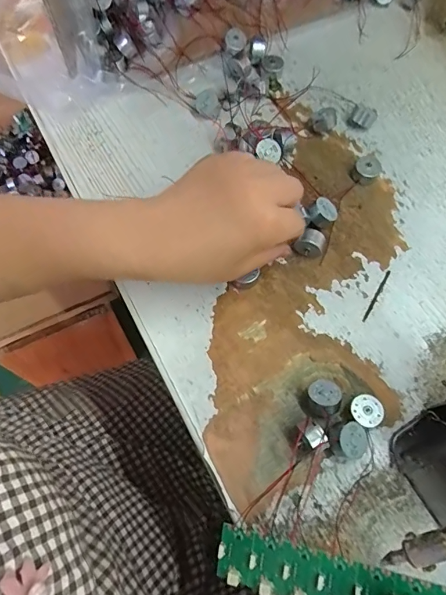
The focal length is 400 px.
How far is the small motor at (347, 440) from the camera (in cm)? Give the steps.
Edge pixels: (329, 440), (368, 440)
Physical size: about 2.7 cm
Size in the image = 368 - 329 = 39 px
Depth = focal length * physical size / size in the image = 400 * 2.7 / 39 = 27.7 cm
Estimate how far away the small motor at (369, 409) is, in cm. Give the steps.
Edge pixels: (367, 394), (367, 428)
Physical size: about 2.5 cm
Size in the image = 428 - 394 = 34 px
Depth = focal length * physical size / size in the image = 400 * 2.5 / 34 = 29.4 cm
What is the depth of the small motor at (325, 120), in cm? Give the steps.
Edge pixels: (323, 107), (323, 134)
Physical size: about 2.6 cm
Size in the image = 134 - 107 = 27 px
Depth = focal length * physical size / size in the image = 400 * 2.6 / 27 = 38.5 cm
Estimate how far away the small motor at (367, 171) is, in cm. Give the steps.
Edge pixels: (352, 180), (378, 160)
Physical size: about 3.1 cm
Size in the image = sqrt((378 - 352)^2 + (180 - 160)^2) = 33 px
Depth = focal length * physical size / size in the image = 400 * 3.1 / 33 = 37.6 cm
